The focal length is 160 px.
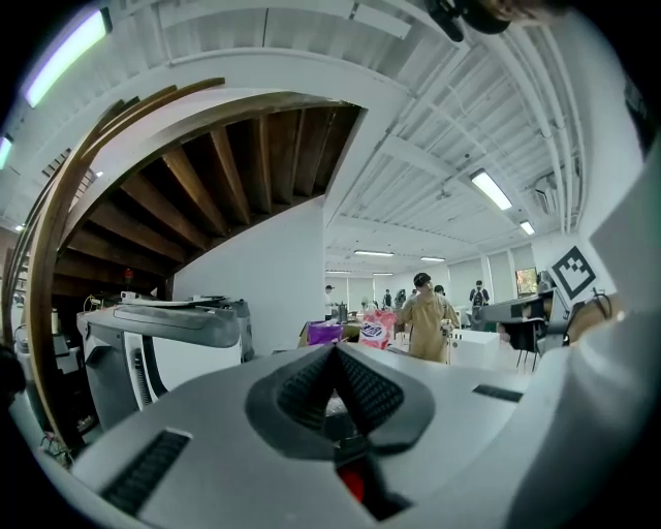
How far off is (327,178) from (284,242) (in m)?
0.930

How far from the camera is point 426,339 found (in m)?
1.274

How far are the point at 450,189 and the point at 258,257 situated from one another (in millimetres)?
2370

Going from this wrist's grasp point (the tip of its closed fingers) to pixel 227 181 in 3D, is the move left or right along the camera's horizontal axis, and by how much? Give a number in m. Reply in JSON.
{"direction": "left", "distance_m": 0.726}

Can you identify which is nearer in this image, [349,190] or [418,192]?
[349,190]

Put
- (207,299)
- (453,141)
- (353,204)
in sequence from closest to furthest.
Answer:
(207,299) < (453,141) < (353,204)

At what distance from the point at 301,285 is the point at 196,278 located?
115.3cm

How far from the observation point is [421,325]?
1.322 meters

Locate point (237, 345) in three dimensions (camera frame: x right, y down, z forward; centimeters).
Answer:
(-37.5, 32.4, 53.4)

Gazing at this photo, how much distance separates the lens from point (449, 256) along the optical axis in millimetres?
4585

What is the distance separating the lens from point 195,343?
0.358 meters

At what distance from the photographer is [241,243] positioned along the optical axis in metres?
1.560

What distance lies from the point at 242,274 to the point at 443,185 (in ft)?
8.071

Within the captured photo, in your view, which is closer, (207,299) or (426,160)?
(207,299)

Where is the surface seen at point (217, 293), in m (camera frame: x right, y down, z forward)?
(-1.170, 0.294, 1.401)

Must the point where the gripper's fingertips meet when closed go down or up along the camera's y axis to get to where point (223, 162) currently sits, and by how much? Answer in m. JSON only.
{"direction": "up", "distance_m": 0.687}

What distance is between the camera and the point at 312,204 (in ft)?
6.272

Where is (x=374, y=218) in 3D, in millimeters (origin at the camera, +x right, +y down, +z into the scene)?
(839, -892, 2802)

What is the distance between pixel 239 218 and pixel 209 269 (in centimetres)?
63.0

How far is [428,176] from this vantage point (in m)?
1.611

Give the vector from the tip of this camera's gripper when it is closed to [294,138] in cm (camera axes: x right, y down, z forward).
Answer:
(-25.8, -96.3, 80.9)

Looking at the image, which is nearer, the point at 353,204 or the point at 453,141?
the point at 453,141

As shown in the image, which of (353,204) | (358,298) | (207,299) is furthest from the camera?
(358,298)

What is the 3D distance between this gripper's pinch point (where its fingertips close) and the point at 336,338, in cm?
60.9

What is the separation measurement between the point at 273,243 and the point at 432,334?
1.886 meters

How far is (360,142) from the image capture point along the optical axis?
1061 millimetres

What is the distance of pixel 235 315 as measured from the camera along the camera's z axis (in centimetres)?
65.7
